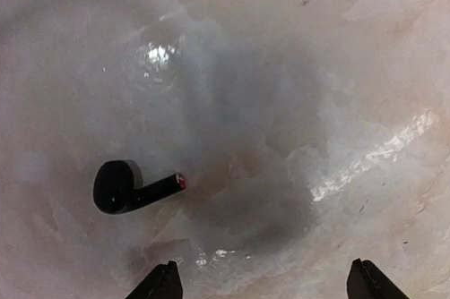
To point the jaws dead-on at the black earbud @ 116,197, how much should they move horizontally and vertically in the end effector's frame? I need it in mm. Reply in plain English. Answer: The sideways and vertical offset from the gripper's axis to the black earbud @ 116,197 is 49 millimeters to the left and 22 millimeters up.
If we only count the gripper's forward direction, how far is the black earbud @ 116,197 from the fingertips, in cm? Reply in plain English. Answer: The approach-axis offset between the TCP and the black earbud @ 116,197 is 1.3 centimeters.
